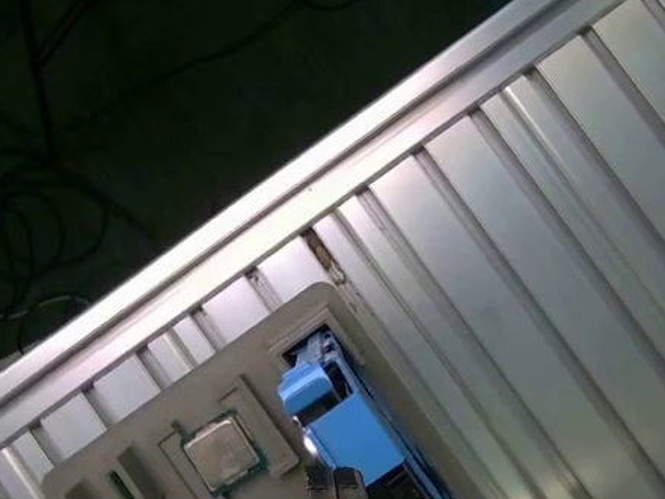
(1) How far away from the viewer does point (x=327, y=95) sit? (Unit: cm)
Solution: 119.0
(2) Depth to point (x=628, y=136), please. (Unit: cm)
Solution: 35.5
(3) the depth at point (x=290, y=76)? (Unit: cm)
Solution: 119.1
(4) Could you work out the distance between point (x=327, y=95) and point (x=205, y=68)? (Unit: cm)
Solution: 25.1
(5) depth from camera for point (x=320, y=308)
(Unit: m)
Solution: 0.338
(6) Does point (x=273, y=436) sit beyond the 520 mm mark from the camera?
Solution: no
